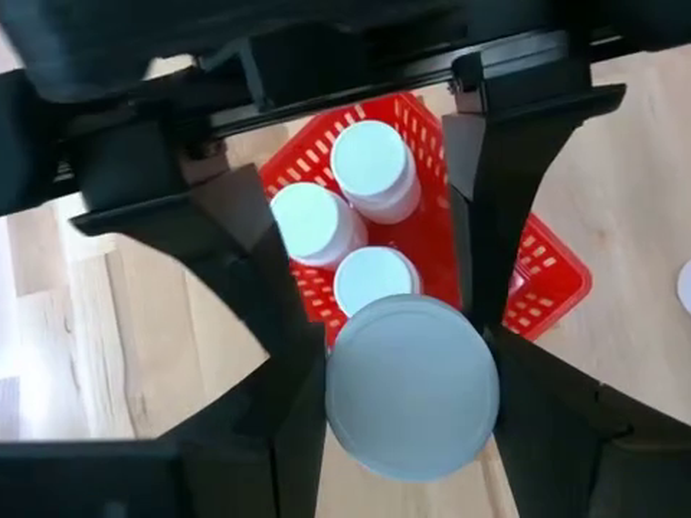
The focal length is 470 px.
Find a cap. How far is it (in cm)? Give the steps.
Location: (411, 367)
Edges: (413, 295), (413, 481)
Size in the image = 481 - 295 = 186 px
True size ~ 3.6 cm
Distance = focal length * true size / size in the image = 470 * 3.6 / 186 = 9.1 cm
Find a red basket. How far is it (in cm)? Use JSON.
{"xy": [552, 271], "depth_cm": 22.7}
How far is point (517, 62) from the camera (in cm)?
9.9
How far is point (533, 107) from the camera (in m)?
0.09
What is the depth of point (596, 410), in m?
0.07
